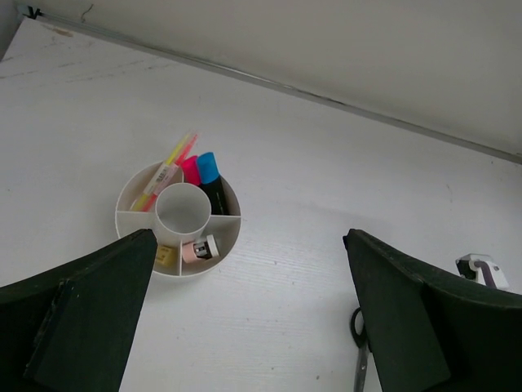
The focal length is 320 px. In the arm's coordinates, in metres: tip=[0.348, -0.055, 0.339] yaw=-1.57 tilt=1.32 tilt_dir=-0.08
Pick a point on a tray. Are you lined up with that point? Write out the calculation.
Tray: at (130, 196)
Spot straight below the gripper: (184, 304)
Offset right in the picture ~ -0.082 m
Offset up in the picture ~ 0.117 m
Picture right, in the arm's axes = (cos(yaw), sin(yaw)) = (cos(-1.57), sin(-1.57)) = (0.001, -1.000)
Picture up, in the arm's axes = (-sin(yaw), cos(yaw)) = (1.000, 0.001)
Move = offset right * picture right + offset up * picture up = -0.082 * (0.001, -1.000) + 0.117 * (1.000, 0.001) = (0.117, 0.082) m
Target = tip + move = (0.348, -0.055) + (0.117, 0.082) = (0.465, 0.027) m
Distance to move = sqrt(0.117**2 + 0.082**2) = 0.143 m
Lined up (within 0.02 m)? 0.143 >= 0.02, so no
